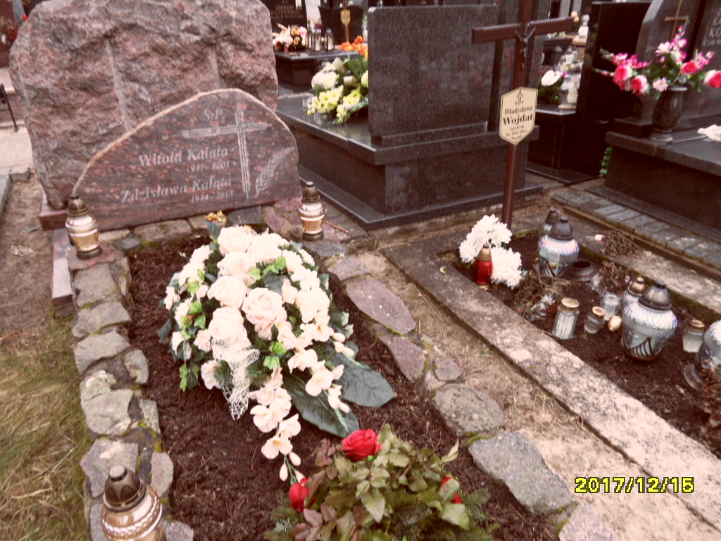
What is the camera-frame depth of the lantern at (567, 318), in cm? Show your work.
Edges: (571, 297), (561, 340)
Physical size parallel to the image plane ≈ 16.5 cm
Size in the image = √((571 - 561)² + (340 - 297)²) = 44 px
Focal length ≈ 500 px
Depth = focal length · physical size / size in the image = 500 · 16.5 / 44 = 187.5 cm
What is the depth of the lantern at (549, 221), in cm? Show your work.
Edges: (555, 208), (539, 238)
Physical size parallel to the image plane ≈ 18.3 cm
Size in the image = √((555 - 539)² + (238 - 208)²) = 34 px
Depth = focal length · physical size / size in the image = 500 · 18.3 / 34 = 269.1 cm
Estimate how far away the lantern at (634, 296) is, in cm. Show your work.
Edges: (642, 277), (621, 311)
Physical size parallel to the image plane ≈ 14.3 cm
Size in the image = √((642 - 621)² + (311 - 277)²) = 40 px
Depth = focal length · physical size / size in the image = 500 · 14.3 / 40 = 178.8 cm
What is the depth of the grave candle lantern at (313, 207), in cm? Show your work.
Edges: (311, 182), (311, 240)
Physical size parallel to the image plane ≈ 30.0 cm
Size in the image = 240 - 182 = 58 px
Depth = focal length · physical size / size in the image = 500 · 30.0 / 58 = 258.6 cm
